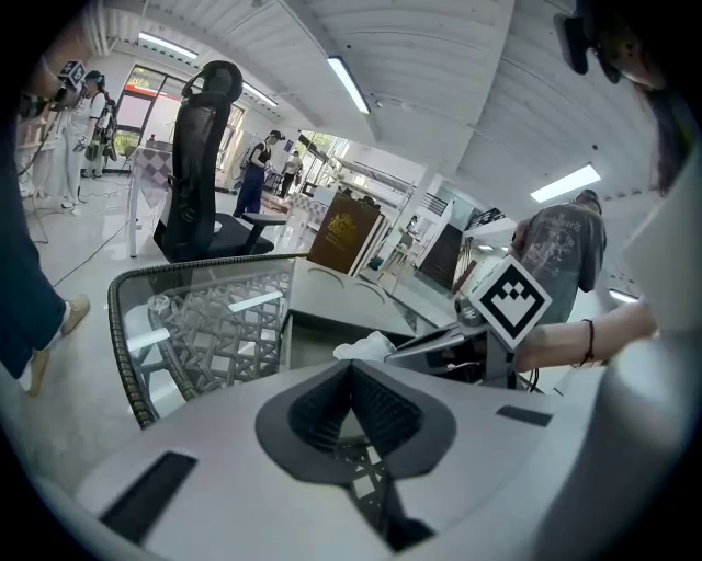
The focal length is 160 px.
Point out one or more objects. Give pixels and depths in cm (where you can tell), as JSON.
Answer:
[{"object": "tissue", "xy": [368, 346], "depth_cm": 19.7}, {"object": "office chair", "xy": [208, 164]}]

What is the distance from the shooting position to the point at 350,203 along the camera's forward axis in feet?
1.40

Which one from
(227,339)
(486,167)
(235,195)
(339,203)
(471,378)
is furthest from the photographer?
(235,195)

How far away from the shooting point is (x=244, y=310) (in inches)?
8.98

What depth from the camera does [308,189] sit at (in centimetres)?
277.0

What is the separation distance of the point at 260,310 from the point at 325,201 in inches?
94.76

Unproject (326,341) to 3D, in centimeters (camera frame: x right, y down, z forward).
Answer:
(-3.3, 9.1, 23.2)

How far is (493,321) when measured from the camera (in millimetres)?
118

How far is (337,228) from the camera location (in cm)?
45.5

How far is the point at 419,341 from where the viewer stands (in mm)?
209

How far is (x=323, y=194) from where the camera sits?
2279 millimetres

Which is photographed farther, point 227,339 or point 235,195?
point 235,195

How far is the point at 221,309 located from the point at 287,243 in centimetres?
260.9

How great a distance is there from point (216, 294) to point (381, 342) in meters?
0.26

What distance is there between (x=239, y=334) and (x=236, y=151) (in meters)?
5.70

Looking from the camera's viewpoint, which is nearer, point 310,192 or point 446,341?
point 446,341

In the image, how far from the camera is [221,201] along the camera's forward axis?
9.577 feet

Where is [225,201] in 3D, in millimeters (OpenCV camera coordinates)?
(-2819, -1791, 3041)
